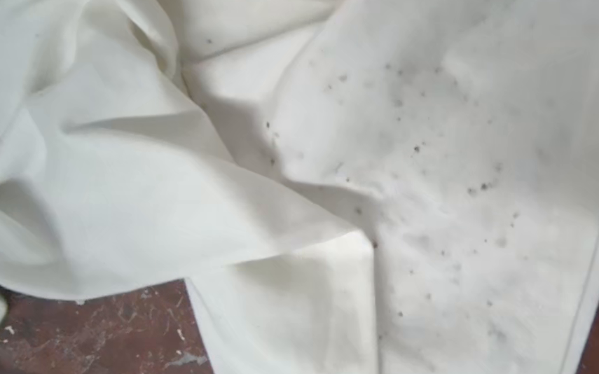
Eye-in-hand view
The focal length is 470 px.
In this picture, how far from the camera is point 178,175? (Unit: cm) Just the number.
21.7
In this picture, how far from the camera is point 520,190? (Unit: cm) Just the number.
18.9
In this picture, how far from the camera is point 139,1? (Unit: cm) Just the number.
24.2
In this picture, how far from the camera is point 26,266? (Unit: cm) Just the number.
27.2
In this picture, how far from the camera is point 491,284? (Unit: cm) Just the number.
19.3
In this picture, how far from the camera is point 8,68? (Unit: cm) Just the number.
26.8
